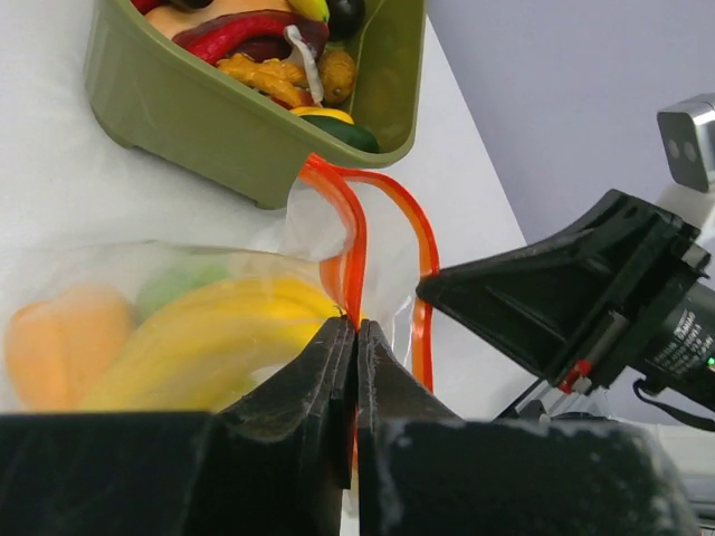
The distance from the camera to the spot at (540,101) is 78.0 cm.
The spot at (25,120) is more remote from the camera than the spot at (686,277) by 19.7 cm.
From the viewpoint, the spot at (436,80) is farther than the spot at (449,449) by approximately 76.5 cm.
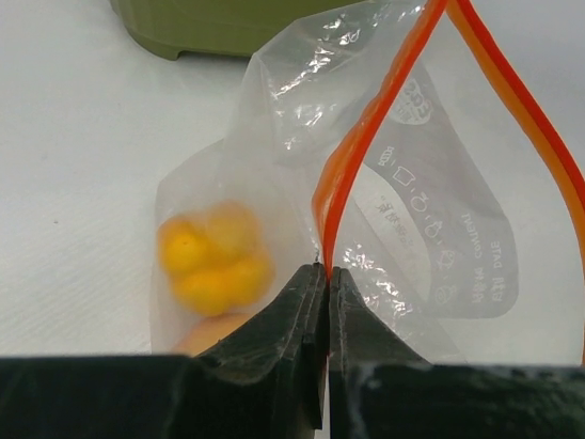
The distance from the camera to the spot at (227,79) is 42.8 cm.
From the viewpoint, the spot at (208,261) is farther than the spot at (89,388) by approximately 27.4 cm.
